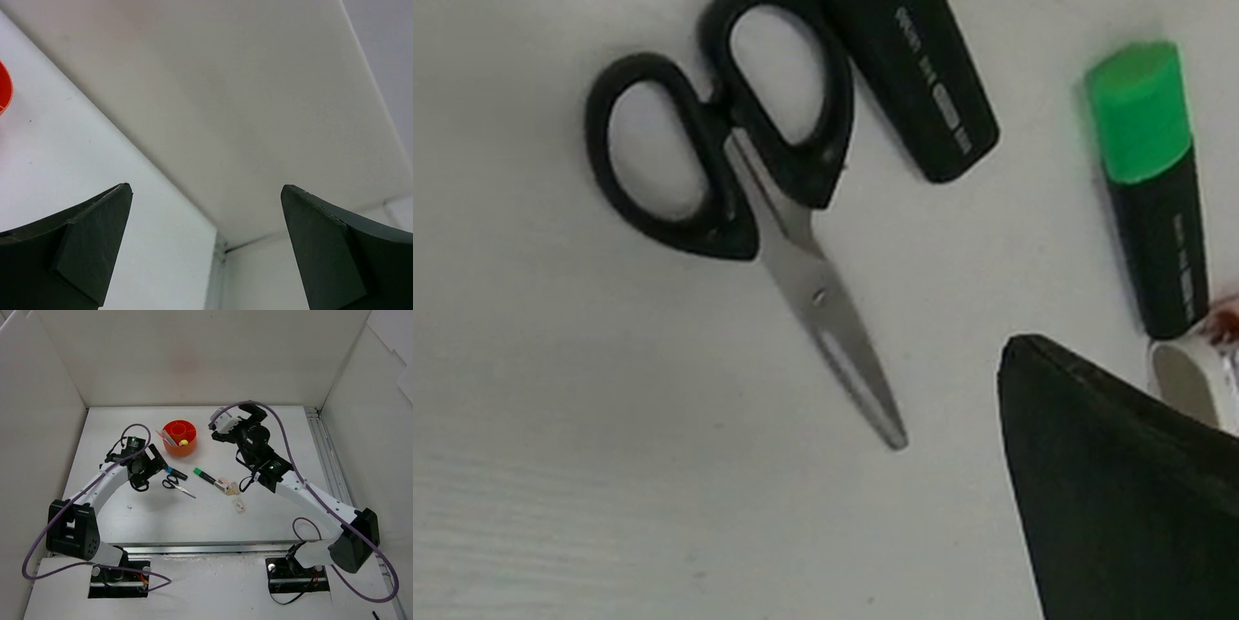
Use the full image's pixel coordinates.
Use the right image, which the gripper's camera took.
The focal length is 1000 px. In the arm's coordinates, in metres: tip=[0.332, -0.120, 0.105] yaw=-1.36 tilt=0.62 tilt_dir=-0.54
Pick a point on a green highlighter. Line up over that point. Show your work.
Green highlighter: at (1151, 182)
Going straight down, the gripper lands at: (535, 160)
Error right in the picture ≈ 0.168 m
Error up in the picture ≈ -0.026 m
Picture right, in the arm's axes = (cos(yaw), sin(yaw)) = (cos(-1.36), sin(-1.36)) = (0.209, -0.978)
Picture up, in the arm's axes = (-sin(yaw), cos(yaw)) = (0.978, 0.209)
Move = error right × picture right + error up × picture up = 0.168 × (0.209, -0.978) + (-0.026) × (0.978, 0.209) = (0.010, -0.170) m
Target = tip + move = (0.332, -0.120) + (0.010, -0.170) = (0.342, -0.290) m
Distance to move = √(0.010² + (-0.170)²) = 0.170 m
Lined up to begin with (within 0.02 m)? 0.170 ≥ 0.02, so no
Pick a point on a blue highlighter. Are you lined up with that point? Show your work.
Blue highlighter: at (863, 3)
Going straight down, the gripper lands at: (535, 160)
Error right in the picture ≈ 0.071 m
Error up in the picture ≈ 0.032 m
Picture right, in the arm's axes = (cos(yaw), sin(yaw)) = (cos(-1.36), sin(-1.36)) = (0.209, -0.978)
Picture up, in the arm's axes = (-sin(yaw), cos(yaw)) = (0.978, 0.209)
Move = error right × picture right + error up × picture up = 0.071 × (0.209, -0.978) + 0.032 × (0.978, 0.209) = (0.046, -0.063) m
Target = tip + move = (0.332, -0.120) + (0.046, -0.063) = (0.378, -0.183) m
Distance to move = √(0.046² + (-0.063)²) = 0.078 m
Lined up (within 0.02 m)? 0.078 ≥ 0.02, so no
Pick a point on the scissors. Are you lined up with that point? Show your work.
Scissors: at (727, 156)
Going straight down, the gripper lands at: (535, 160)
Error right in the picture ≈ 0.043 m
Error up in the picture ≈ -0.003 m
Picture right, in the arm's axes = (cos(yaw), sin(yaw)) = (cos(-1.36), sin(-1.36)) = (0.209, -0.978)
Picture up, in the arm's axes = (-sin(yaw), cos(yaw)) = (0.978, 0.209)
Move = error right × picture right + error up × picture up = 0.043 × (0.209, -0.978) + (-0.003) × (0.978, 0.209) = (0.006, -0.043) m
Target = tip + move = (0.332, -0.120) + (0.006, -0.043) = (0.338, -0.163) m
Distance to move = √(0.006² + (-0.043)²) = 0.043 m
Lined up (within 0.02 m)? 0.043 ≥ 0.02, so no
